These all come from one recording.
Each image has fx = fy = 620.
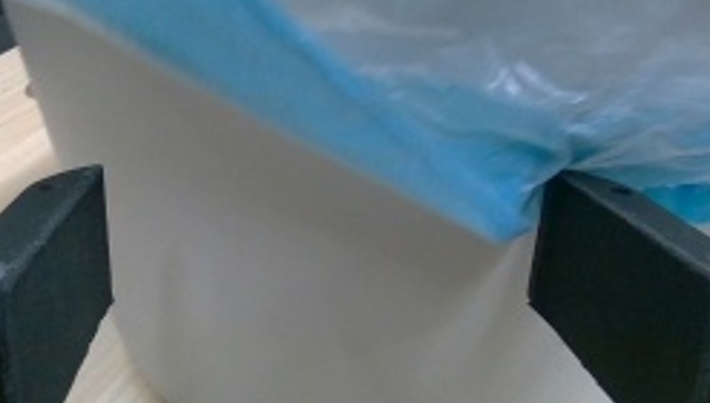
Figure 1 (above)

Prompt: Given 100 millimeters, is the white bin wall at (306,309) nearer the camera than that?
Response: No

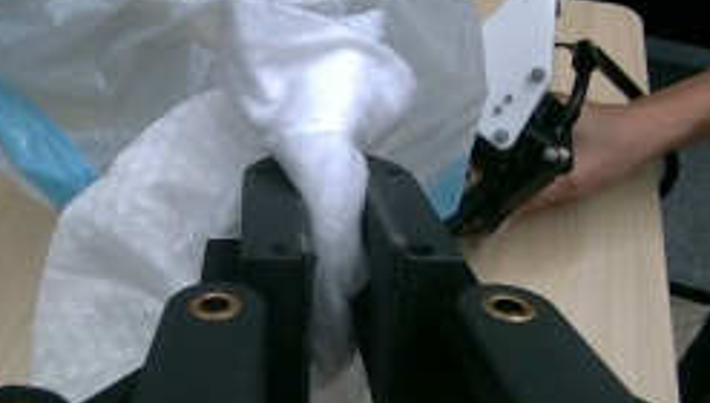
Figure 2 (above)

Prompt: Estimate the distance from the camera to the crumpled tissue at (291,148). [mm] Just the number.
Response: 98

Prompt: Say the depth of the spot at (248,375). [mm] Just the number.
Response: 61

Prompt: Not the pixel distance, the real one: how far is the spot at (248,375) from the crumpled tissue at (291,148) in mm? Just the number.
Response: 45

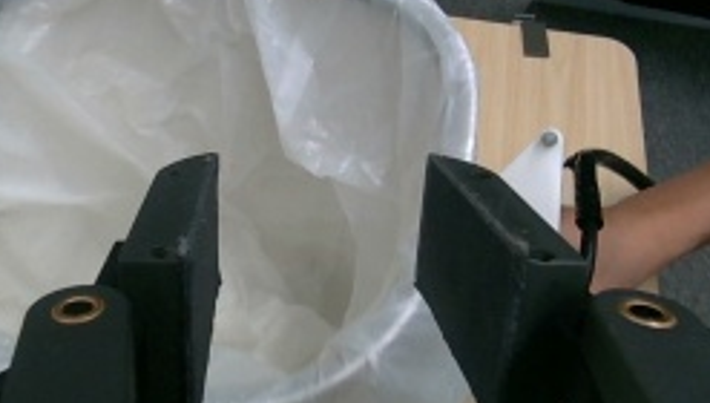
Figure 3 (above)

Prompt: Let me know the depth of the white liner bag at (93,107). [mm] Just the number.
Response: 294

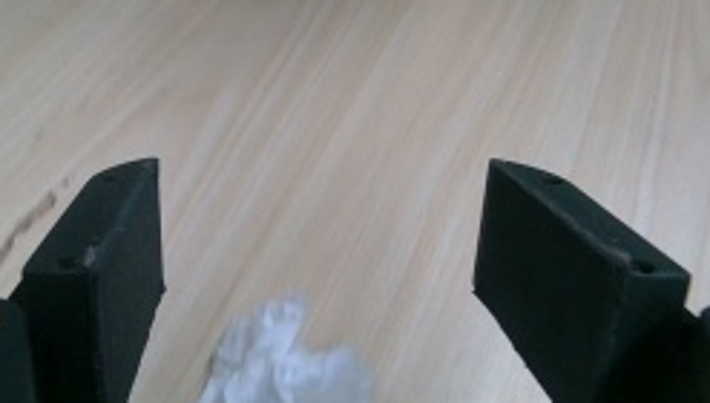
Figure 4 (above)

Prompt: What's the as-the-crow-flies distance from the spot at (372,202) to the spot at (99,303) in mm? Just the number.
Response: 151

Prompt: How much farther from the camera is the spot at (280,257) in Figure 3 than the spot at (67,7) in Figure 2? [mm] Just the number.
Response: 209

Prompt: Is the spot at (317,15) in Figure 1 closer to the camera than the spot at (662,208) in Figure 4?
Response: Yes

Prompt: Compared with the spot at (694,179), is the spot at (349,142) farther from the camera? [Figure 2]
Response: No

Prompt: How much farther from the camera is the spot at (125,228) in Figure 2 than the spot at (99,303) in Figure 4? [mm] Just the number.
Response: 51

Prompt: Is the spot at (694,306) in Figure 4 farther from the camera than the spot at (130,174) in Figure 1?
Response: Yes

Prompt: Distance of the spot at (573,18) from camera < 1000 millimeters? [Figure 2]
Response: Yes

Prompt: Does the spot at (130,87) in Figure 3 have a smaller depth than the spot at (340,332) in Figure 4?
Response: No

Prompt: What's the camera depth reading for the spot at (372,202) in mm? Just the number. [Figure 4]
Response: 216

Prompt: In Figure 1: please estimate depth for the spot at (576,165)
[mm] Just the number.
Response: 94

